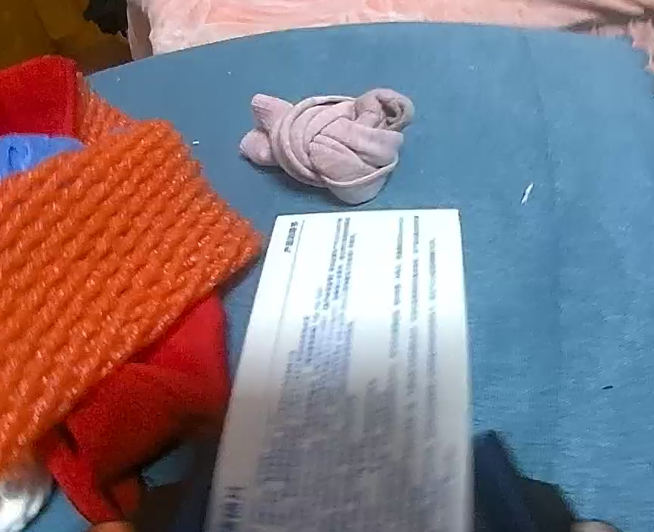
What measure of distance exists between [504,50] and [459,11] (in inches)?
10.42

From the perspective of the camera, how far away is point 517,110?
0.212 metres

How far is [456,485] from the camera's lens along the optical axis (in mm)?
83

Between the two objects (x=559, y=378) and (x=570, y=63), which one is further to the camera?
(x=570, y=63)

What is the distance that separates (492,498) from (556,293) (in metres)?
0.083

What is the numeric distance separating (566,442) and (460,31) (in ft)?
0.910

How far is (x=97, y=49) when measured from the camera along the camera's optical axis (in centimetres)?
233.3

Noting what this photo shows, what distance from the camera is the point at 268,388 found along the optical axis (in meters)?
0.109

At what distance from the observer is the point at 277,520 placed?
0.084 meters

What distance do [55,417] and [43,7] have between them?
3.299m

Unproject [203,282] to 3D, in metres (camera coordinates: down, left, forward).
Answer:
(0.004, 0.039, 0.143)

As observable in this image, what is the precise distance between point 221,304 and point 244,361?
0.038m

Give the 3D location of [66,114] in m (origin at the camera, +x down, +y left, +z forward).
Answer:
(-0.075, 0.123, 0.190)

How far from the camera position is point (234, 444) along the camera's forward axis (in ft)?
0.325

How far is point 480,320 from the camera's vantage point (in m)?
0.140

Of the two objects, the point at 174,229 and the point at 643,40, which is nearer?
the point at 174,229

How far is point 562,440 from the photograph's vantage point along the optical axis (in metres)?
0.110

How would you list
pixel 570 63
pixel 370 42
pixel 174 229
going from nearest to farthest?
1. pixel 174 229
2. pixel 570 63
3. pixel 370 42

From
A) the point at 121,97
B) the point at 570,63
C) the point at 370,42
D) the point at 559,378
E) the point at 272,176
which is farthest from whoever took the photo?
the point at 121,97

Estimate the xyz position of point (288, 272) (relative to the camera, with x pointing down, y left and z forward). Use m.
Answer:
(0.002, 0.011, 0.138)

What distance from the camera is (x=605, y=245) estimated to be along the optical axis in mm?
150

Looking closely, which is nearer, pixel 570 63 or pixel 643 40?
pixel 570 63

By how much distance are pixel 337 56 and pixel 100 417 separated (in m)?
0.257
